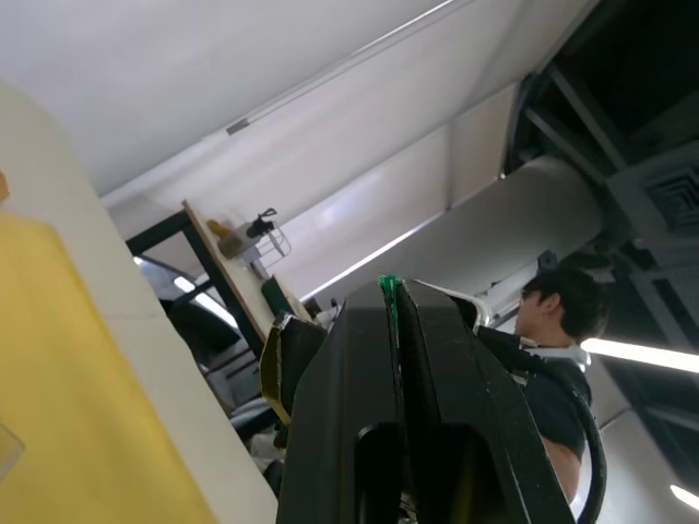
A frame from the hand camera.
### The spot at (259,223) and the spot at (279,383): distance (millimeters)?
1298

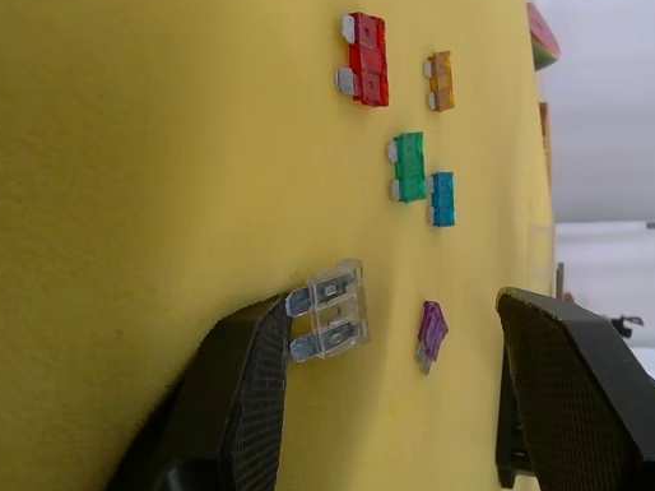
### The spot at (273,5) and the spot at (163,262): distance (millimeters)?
51

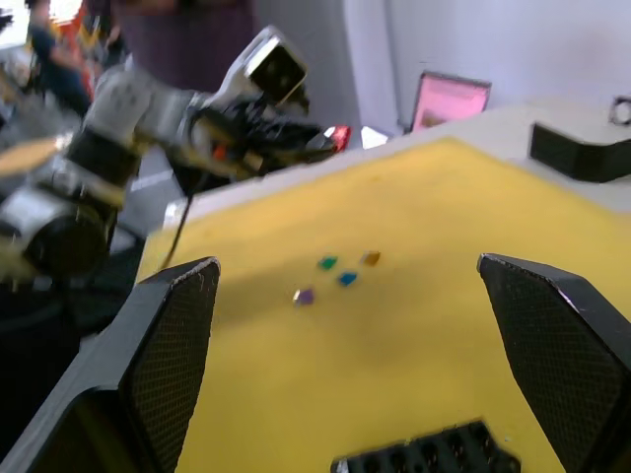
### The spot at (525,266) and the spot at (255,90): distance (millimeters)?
306

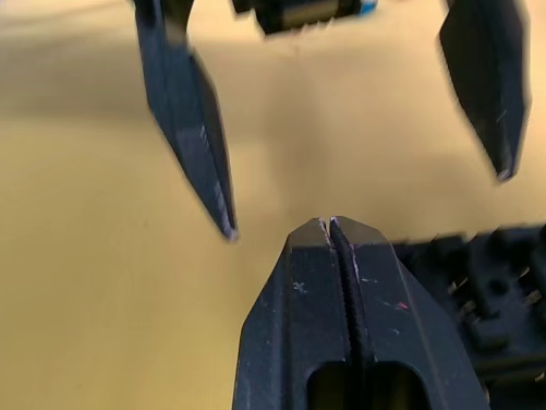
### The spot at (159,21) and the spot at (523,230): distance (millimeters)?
124

